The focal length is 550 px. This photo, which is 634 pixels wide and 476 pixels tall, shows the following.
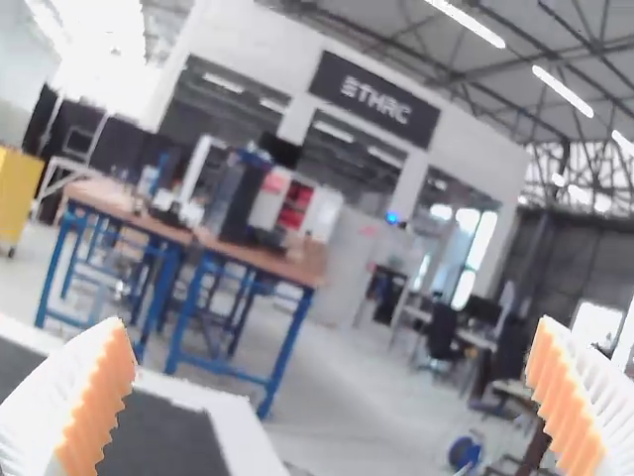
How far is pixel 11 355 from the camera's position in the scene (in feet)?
2.538

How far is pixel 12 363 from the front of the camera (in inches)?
30.00
